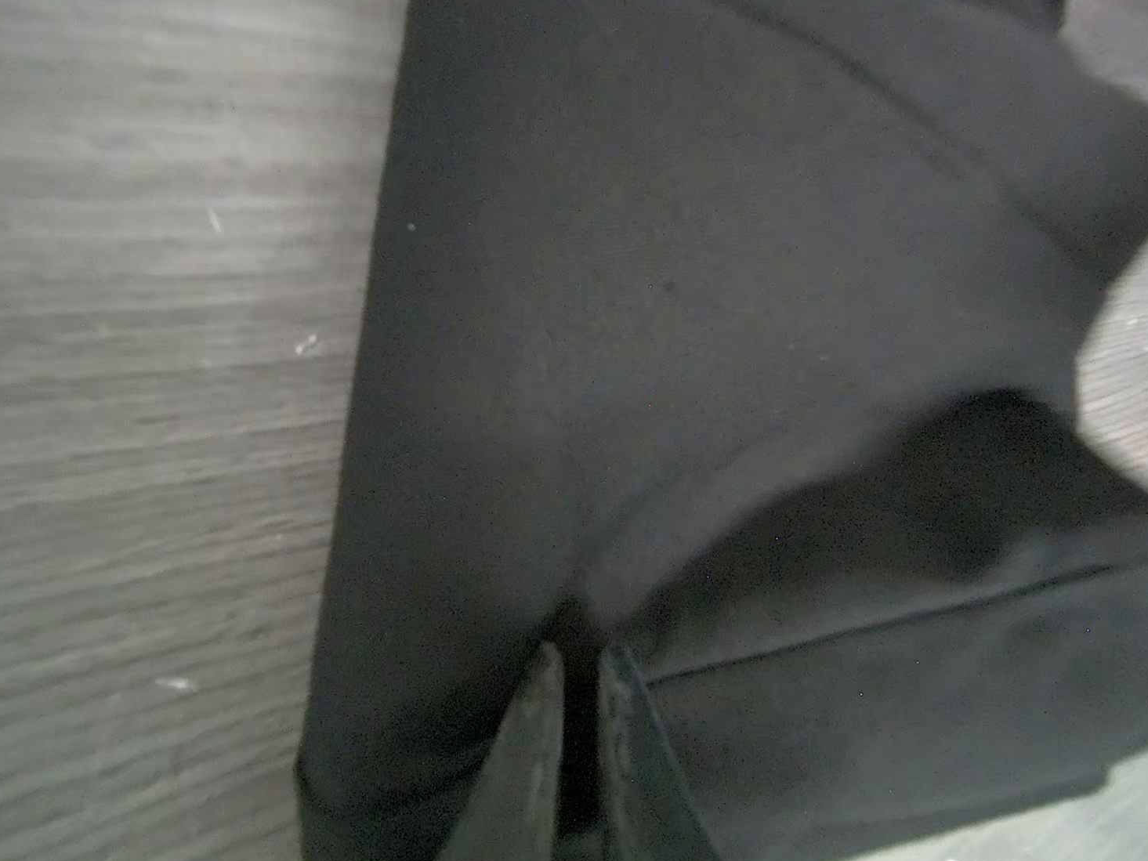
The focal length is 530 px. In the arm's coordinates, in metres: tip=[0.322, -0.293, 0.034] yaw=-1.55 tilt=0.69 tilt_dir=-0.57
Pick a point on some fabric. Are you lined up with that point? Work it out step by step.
Fabric: at (773, 200)
Going straight down, the gripper lands at: (528, 645)
Error right in the picture ≈ 0.043 m
Error up in the picture ≈ 0.087 m
Picture right, in the arm's axes = (cos(yaw), sin(yaw)) = (cos(-1.55), sin(-1.55)) = (0.021, -1.000)
Picture up, in the arm's axes = (-sin(yaw), cos(yaw)) = (1.000, 0.021)
Move = error right × picture right + error up × picture up = 0.043 × (0.021, -1.000) + 0.087 × (1.000, 0.021) = (0.088, -0.041) m
New position = tip + move = (0.322, -0.293) + (0.088, -0.041) = (0.410, -0.334) m
Distance to move = √(0.088² + (-0.041)²) = 0.097 m
Lined up (within 0.02 m)? 0.097 ≥ 0.02, so no
